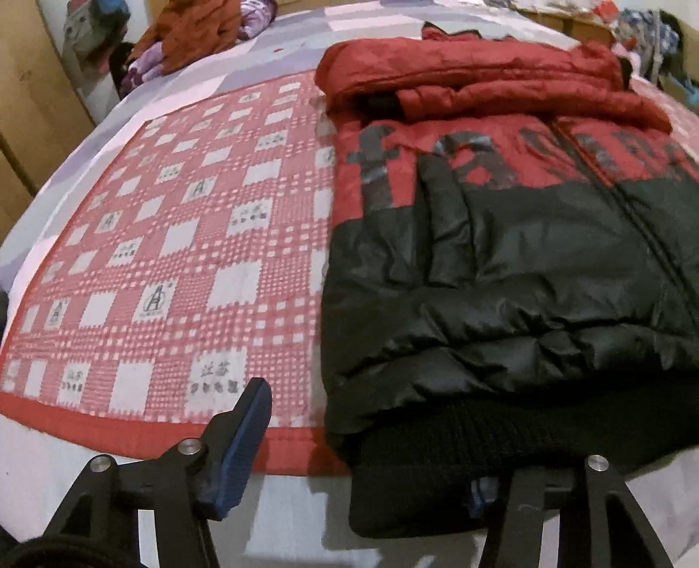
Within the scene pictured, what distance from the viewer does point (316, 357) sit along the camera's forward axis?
14.5 centimetres

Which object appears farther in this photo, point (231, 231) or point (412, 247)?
point (231, 231)

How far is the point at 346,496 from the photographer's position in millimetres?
106

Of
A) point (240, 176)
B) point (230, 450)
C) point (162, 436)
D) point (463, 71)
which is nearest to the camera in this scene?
point (230, 450)

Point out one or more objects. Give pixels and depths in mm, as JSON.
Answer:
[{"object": "checked blanket", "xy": [184, 244], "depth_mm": 207}]

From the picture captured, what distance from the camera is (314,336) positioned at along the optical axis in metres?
0.15

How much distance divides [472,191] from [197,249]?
0.661ft

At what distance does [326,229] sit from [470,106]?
0.18 meters

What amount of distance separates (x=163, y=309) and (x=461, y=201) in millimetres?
210

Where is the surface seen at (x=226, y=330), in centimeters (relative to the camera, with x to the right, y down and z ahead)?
(-7.1, 2.4, 16.0)

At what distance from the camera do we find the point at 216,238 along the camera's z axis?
0.20 metres

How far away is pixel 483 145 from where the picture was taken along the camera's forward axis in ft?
0.56

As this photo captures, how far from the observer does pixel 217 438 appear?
2.83 inches

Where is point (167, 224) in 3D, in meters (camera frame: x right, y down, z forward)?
(-0.167, -0.064, 0.228)

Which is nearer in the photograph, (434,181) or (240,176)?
(434,181)

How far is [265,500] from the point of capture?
0.356 ft

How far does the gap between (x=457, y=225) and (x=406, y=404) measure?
0.10m

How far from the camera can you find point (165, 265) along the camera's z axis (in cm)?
19.8
